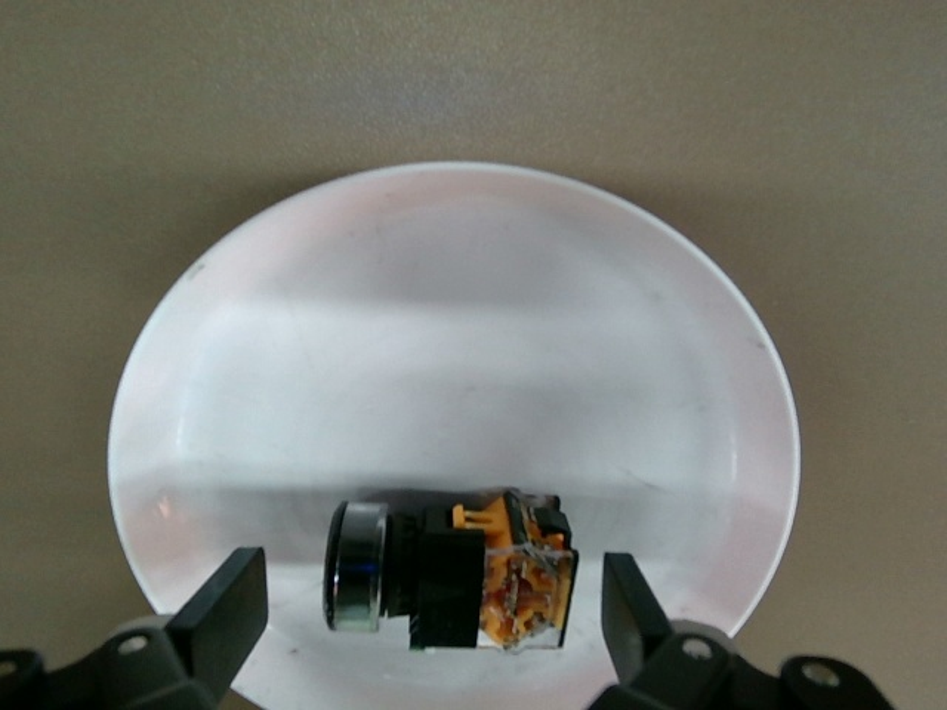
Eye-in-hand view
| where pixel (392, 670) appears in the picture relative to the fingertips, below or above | Below. |
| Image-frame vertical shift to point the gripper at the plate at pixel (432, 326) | Up. |
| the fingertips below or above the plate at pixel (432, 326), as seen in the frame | Below. |
